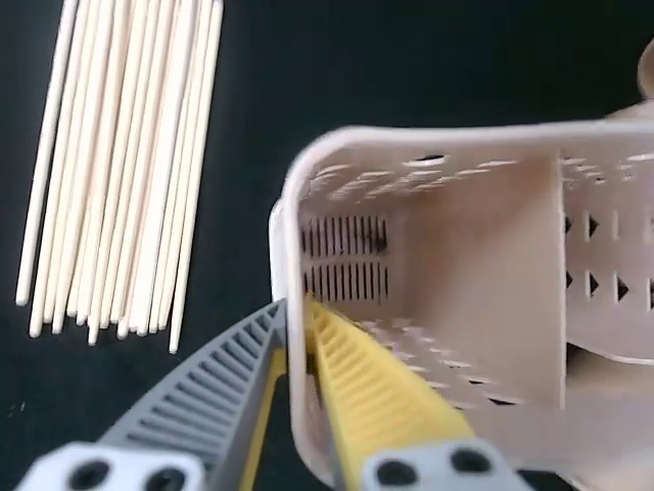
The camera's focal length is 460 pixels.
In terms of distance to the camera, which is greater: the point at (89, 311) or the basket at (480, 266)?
The point at (89, 311)
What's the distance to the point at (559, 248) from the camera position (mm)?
144 mm
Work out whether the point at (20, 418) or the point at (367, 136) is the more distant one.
The point at (20, 418)
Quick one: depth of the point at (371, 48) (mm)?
259 mm
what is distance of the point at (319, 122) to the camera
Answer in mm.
260 mm
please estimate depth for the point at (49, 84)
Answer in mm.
249 mm
